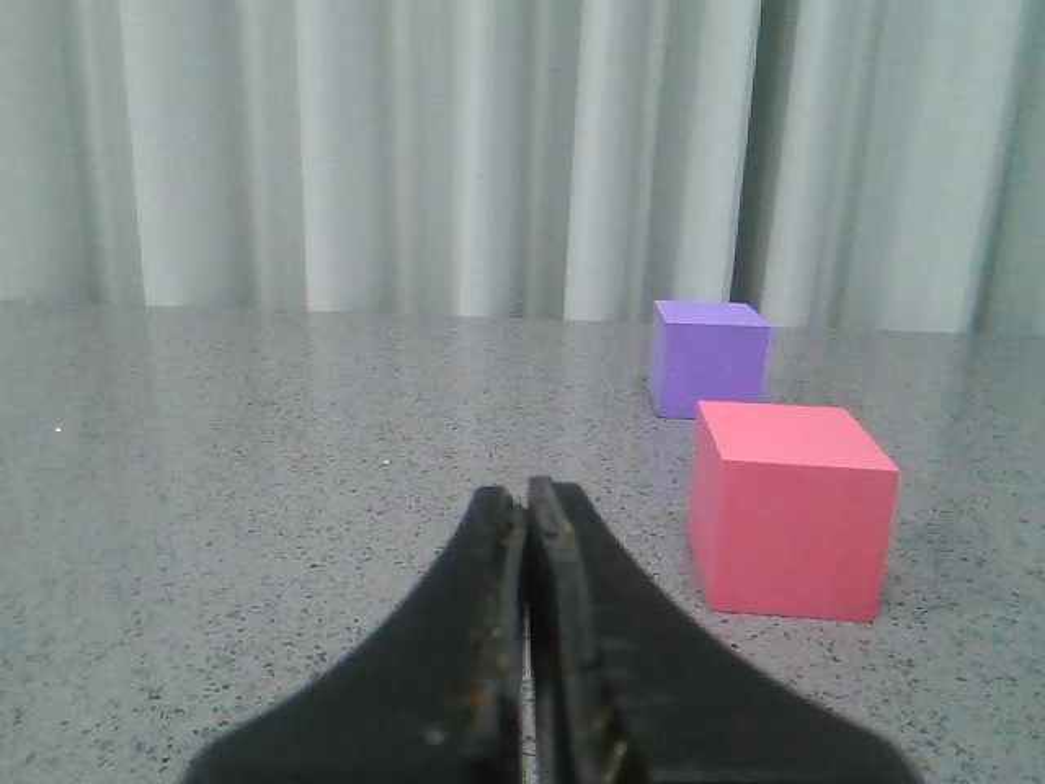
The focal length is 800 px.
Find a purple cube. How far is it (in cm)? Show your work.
Position in the image: (709, 347)
Edges: (651, 358), (767, 362)
Span in pixels = √((767 - 651)² + (362 - 358)²) = 116 px
Physical span ≈ 6.9 cm
Depth = focal length · physical span / span in pixels = 800 · 6.9 / 116 = 47.6 cm
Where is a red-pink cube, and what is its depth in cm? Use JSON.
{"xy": [792, 498], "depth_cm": 28.1}
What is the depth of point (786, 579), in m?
0.29
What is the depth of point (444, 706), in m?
0.06
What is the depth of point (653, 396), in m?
0.51
